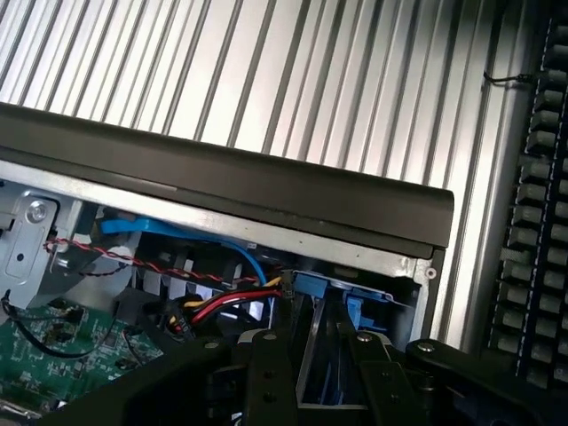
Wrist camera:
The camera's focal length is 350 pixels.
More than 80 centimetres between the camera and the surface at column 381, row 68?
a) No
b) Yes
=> a) No
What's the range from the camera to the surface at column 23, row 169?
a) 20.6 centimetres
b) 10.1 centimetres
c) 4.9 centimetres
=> a) 20.6 centimetres
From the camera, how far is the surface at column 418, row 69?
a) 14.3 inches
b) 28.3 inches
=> a) 14.3 inches
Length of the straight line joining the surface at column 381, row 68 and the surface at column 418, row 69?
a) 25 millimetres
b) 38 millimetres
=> b) 38 millimetres
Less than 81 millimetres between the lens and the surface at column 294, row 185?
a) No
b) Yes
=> a) No
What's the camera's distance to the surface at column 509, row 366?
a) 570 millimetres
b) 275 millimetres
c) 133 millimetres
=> b) 275 millimetres
